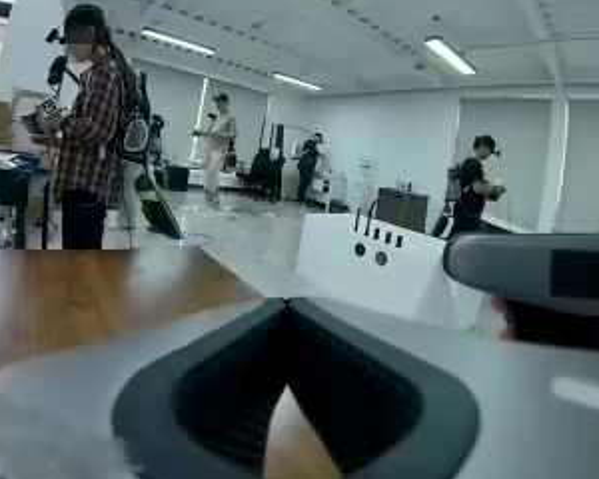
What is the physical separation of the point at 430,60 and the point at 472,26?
3.858 feet

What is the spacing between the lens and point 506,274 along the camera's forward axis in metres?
0.13

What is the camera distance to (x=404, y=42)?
332.9 cm

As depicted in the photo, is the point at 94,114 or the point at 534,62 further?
the point at 534,62

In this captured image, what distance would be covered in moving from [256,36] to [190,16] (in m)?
1.04

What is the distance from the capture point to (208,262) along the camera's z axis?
2.993 ft

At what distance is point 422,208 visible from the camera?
4.89 metres

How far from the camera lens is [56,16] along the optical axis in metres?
3.31

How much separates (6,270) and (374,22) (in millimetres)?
3865

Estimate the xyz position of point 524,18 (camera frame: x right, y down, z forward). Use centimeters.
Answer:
(239.8, -203.9, 215.5)

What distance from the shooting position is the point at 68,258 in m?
0.68

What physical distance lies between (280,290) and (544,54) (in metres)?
3.75

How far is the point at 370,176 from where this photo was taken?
5022 mm

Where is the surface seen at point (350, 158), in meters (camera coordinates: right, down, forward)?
(0.894, -1.359, 5.052)

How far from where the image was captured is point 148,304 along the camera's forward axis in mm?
620

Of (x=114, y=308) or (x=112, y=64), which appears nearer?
(x=114, y=308)

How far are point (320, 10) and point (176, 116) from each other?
3.27 m

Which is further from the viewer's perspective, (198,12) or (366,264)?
(198,12)

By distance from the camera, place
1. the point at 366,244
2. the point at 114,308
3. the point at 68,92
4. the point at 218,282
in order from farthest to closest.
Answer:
the point at 68,92 > the point at 366,244 > the point at 218,282 > the point at 114,308

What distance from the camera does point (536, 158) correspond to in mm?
3712

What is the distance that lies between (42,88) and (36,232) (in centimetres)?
416.2

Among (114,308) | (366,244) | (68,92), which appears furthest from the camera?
(68,92)

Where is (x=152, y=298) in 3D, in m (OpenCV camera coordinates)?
(-0.317, 0.142, 0.644)
